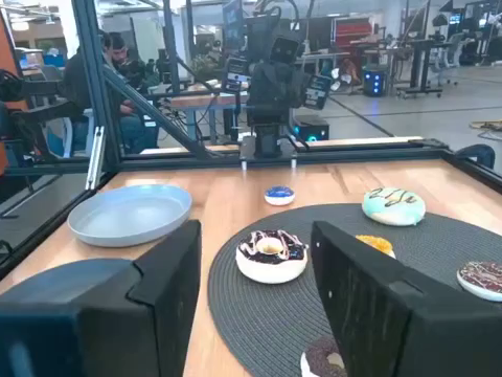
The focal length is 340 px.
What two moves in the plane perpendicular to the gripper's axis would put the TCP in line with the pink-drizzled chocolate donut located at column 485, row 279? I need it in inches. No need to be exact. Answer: Right by 10 in; down by 6 in.
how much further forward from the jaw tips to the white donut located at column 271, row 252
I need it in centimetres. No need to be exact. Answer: 23 cm.
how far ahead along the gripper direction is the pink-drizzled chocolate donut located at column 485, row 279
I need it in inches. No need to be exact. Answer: 7 in.
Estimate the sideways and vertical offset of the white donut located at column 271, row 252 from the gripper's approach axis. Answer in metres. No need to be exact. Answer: Right by 0.04 m; down by 0.14 m.
